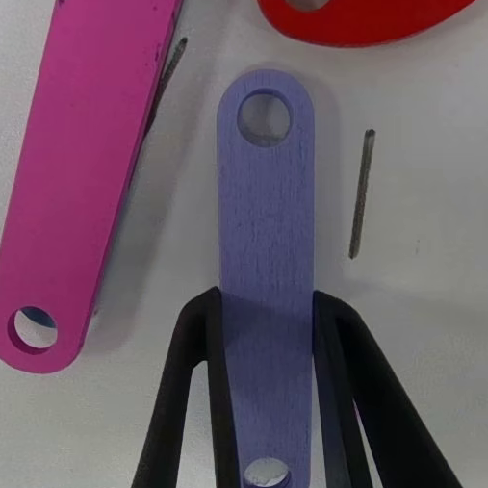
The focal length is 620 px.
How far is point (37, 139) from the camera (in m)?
0.112
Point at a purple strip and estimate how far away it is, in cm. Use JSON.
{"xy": [266, 282], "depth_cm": 11.7}
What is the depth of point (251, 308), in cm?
11.8
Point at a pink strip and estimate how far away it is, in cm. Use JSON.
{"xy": [72, 177], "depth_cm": 11.4}
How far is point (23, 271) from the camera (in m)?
0.120
